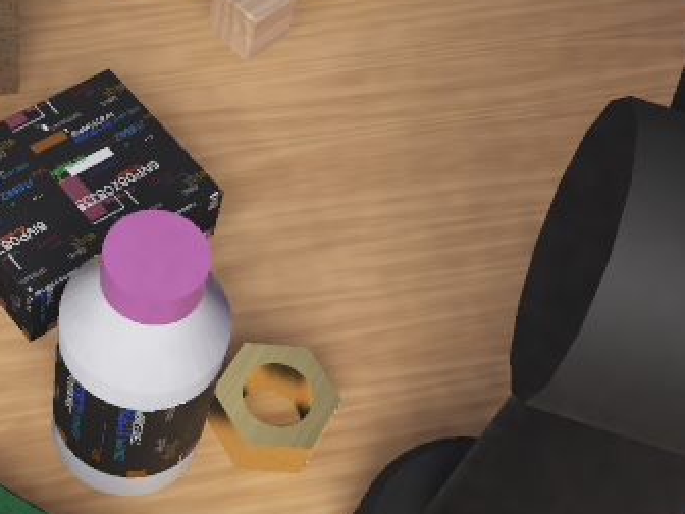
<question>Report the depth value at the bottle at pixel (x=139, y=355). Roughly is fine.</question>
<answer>13 inches or so.</answer>
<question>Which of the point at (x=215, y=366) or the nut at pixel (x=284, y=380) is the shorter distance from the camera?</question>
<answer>Going with the point at (x=215, y=366).</answer>
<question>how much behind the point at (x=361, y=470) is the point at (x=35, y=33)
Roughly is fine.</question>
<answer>It's 3 inches deeper.</answer>
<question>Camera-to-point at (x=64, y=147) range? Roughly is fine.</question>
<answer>It's 17 inches away.</answer>
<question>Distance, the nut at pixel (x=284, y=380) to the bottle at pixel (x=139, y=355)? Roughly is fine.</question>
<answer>~4 inches</answer>
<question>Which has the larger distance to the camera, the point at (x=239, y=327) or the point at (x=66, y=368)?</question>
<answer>Looks like the point at (x=239, y=327).</answer>
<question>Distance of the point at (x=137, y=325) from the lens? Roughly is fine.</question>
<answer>Roughly 13 inches from the viewpoint.</answer>
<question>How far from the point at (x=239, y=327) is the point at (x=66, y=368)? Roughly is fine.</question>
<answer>Around 4 inches, point to point.</answer>
